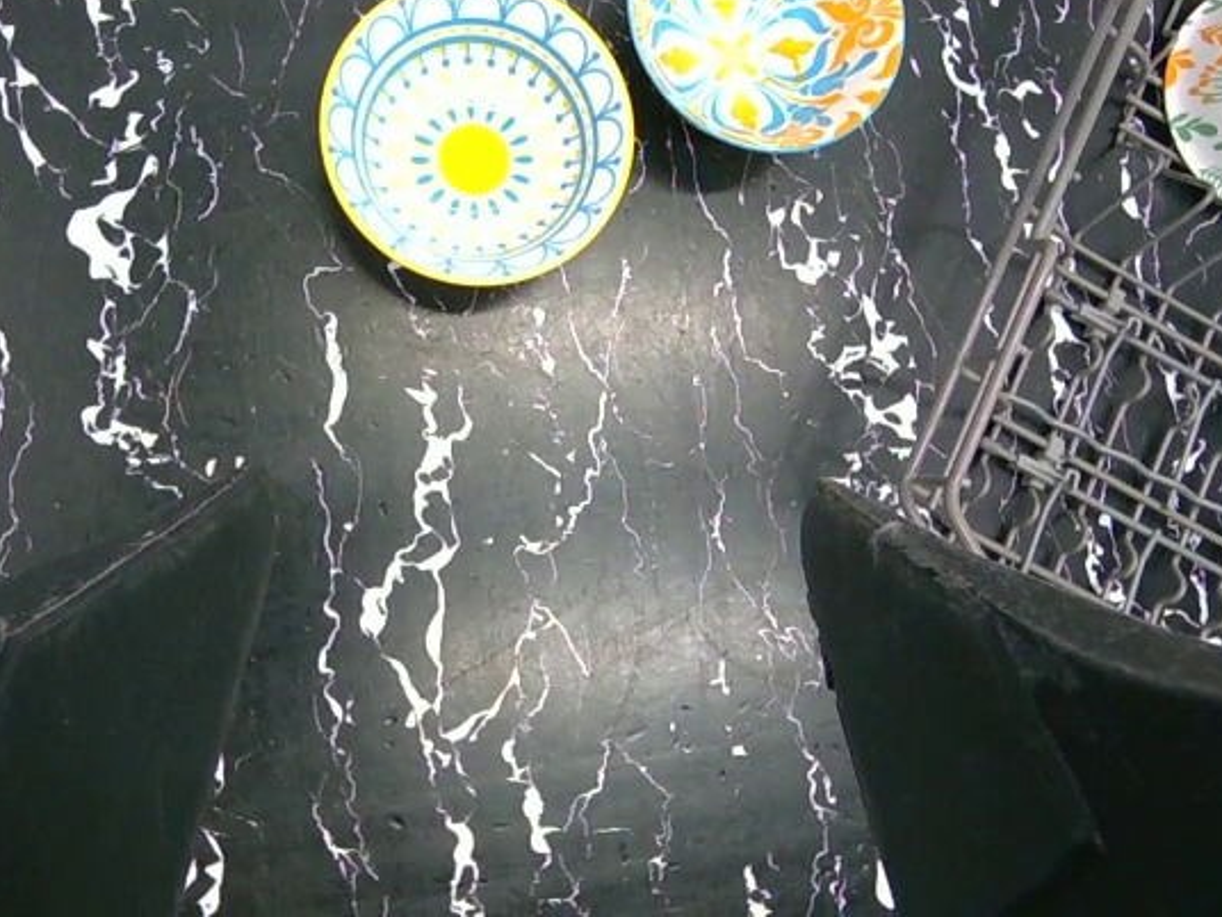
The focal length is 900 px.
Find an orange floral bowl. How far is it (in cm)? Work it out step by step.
Position in the image: (767, 17)
Edges: (630, 12), (901, 12)
Size in the image = 901 - 630 = 271 px
Actual size ≈ 11.8 cm
Depth = focal length · actual size / size in the image = 900 · 11.8 / 271 = 39.2 cm
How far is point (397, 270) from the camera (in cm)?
39.2
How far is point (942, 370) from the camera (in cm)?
43.5
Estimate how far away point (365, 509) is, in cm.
38.5
